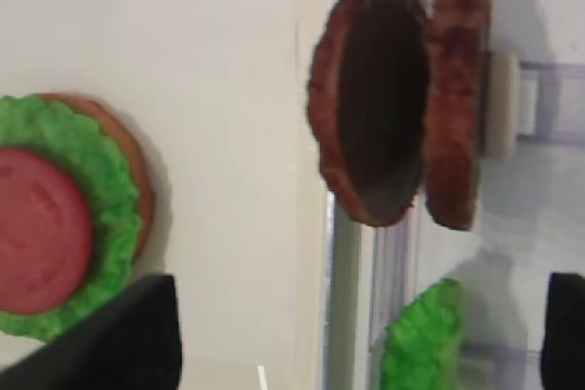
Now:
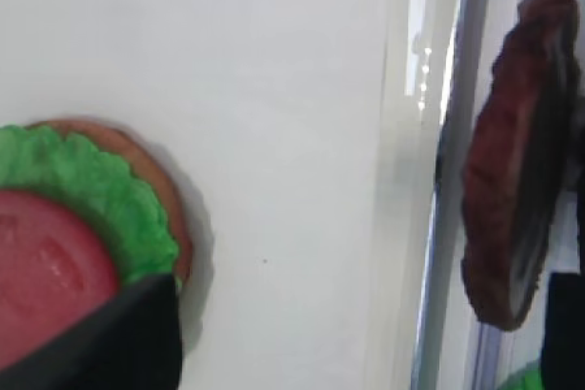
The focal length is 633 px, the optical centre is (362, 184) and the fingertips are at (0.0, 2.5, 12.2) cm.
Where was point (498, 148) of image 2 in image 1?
[323, 64]
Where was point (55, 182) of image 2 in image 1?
[41, 141]
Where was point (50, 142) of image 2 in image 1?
[36, 108]
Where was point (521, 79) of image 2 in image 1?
[341, 17]
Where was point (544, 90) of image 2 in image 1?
[358, 25]
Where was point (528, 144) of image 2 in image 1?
[343, 60]
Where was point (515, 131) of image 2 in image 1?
[333, 51]
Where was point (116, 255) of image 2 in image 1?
[89, 199]
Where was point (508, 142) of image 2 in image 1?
[328, 58]
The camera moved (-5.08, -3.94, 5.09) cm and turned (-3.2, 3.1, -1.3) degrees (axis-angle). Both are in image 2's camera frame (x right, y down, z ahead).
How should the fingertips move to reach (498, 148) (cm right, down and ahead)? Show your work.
Same point in image 1: (323, 64)
Lens distortion: small
Without the rotation = (323, 64) rotated by (3.2, -3.1, 1.3) degrees = (291, 25)
Disparity in x = 291 - 498 = -207 px
Pixels from centre = 291 - 362 = -71 px
Depth = (focal length * move right - pixels from centre * move ahead) / disparity = (633 * (-5.08) - (-71) * 5.09) / (-207) = (-3215.64 - (-361.39)) / (-207) = -2854.25 / (-207) = 13.8 cm
Right of the camera = (x - centre x) * depth / focal length = (498 - 362) * 13.8 / 633 = 3.0 cm
Down from the camera = (y - centre y) * depth / focal length = (148 - 184) * 13.8 / 633 = -0.8 cm
From the fingertips = (right, down, depth) - fingertips = (3.0, -0.8, 13.8) - (0.0, 2.5, 12.2) = (3.0, -3.3, 1.6) cm
Between the fingers? no
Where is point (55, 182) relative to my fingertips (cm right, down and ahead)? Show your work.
Same point in image 1: (41, 141)
Lens distortion: small
Without the rotation = (41, 141) rotated by (3.2, -3.1, 1.3) degrees = (-4, 96)
Disparity in y = 96 - 182 = -86 px
Pixels from centre = 96 - 184 = -88 px
Depth = (focal length * move down - pixels from centre * move ahead) / disparity = (633 * (-3.94) - (-88) * 5.09) / (-86) = (-2494.02 - (-447.92)) / (-86) = -2046.1 / (-86) = 23.8 cm
Right of the camera = (x - centre x) * depth / focal length = (55 - 362) * 23.8 / 633 = -11.5 cm
Down from the camera = (y - centre y) * depth / focal length = (182 - 184) * 23.8 / 633 = -0.1 cm
From the fingertips = (right, down, depth) - fingertips = (-11.5, -0.1, 23.8) - (0.0, 2.5, 12.2) = (-11.5, -2.6, 11.6) cm
Between the fingers? no
